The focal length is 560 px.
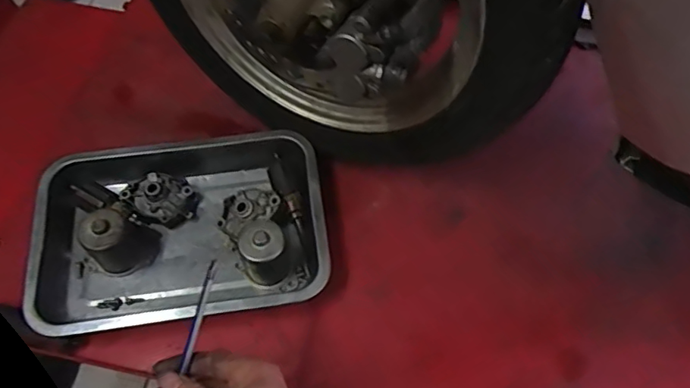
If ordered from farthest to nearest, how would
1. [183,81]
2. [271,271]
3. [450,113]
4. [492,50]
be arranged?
[183,81]
[271,271]
[450,113]
[492,50]

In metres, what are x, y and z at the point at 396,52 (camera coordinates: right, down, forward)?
(0.039, -0.108, 0.425)

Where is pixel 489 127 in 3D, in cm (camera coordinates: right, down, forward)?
(13.5, -6.2, 52.2)

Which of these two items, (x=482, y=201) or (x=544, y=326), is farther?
(x=482, y=201)

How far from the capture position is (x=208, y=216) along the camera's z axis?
654 mm

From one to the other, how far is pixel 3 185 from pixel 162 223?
20.5cm

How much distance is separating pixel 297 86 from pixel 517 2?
266 millimetres

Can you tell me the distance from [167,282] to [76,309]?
0.10 metres

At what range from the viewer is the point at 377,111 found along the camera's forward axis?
59.3cm

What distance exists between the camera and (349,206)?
65.5 centimetres

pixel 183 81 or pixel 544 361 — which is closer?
pixel 544 361

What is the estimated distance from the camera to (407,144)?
572 mm

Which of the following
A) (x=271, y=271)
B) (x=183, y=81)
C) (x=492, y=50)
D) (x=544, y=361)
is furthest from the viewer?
(x=183, y=81)

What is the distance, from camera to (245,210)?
62.2 cm

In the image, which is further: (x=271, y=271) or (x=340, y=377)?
(x=271, y=271)

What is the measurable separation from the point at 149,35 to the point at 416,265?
19.76 inches

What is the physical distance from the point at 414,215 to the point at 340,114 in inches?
5.80

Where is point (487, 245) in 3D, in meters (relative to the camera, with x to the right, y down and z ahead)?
(0.165, 0.060, 0.648)

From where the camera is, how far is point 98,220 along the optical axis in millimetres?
560

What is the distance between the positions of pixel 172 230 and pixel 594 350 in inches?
19.05

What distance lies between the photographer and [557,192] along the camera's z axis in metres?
0.70

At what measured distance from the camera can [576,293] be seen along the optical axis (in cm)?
62.6

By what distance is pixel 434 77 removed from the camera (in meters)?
0.53
